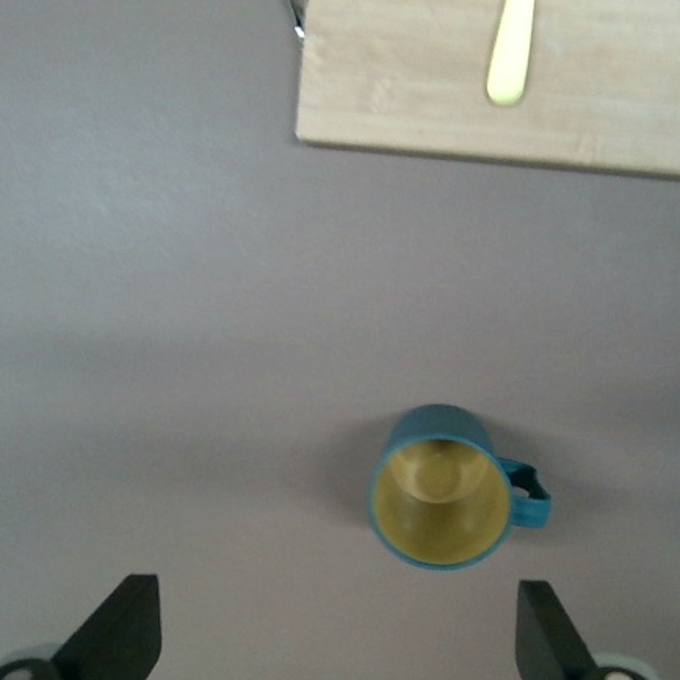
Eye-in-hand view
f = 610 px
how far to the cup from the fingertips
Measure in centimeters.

roughly 26.3 centimetres

